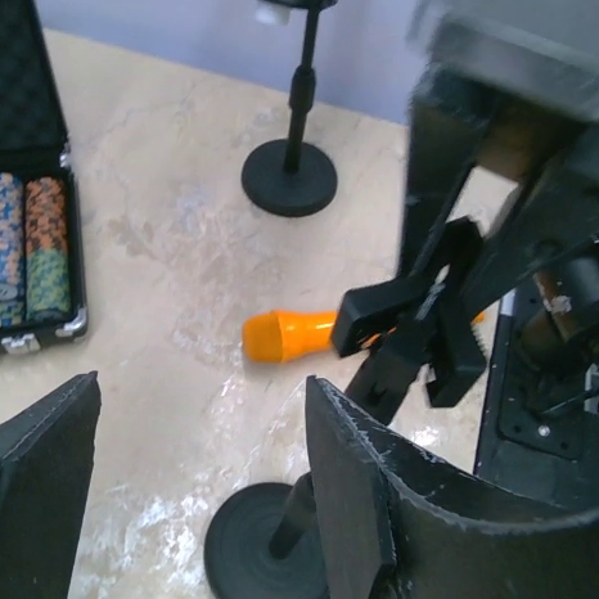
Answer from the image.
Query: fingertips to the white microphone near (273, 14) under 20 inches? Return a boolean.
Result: true
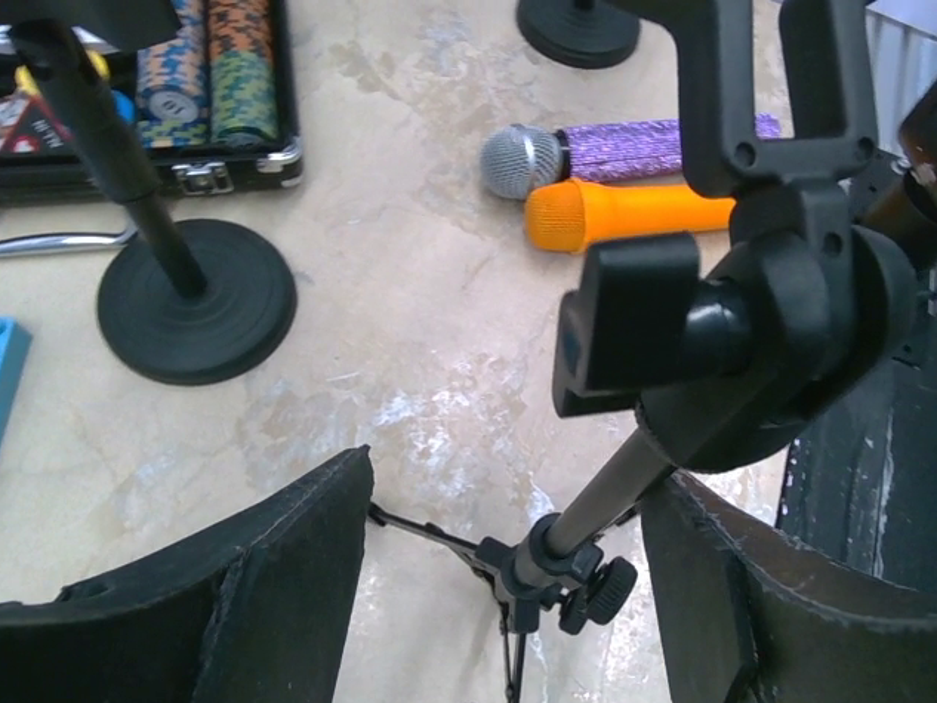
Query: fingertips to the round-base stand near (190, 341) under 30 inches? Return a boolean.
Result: true
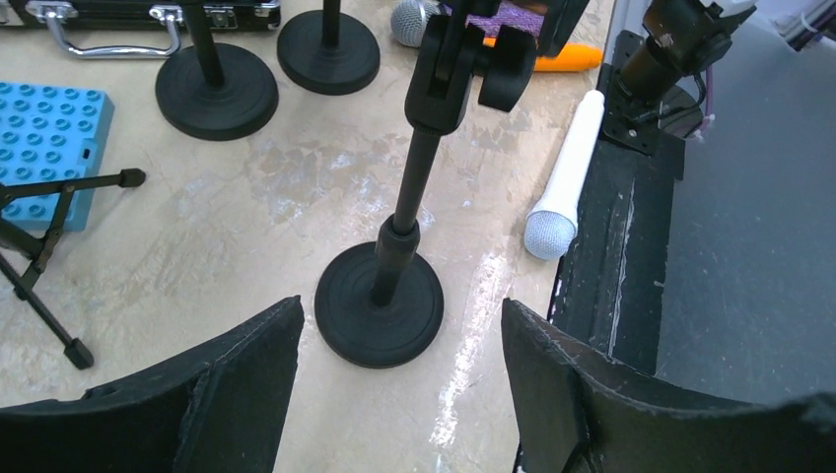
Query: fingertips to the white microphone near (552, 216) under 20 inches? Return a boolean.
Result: true
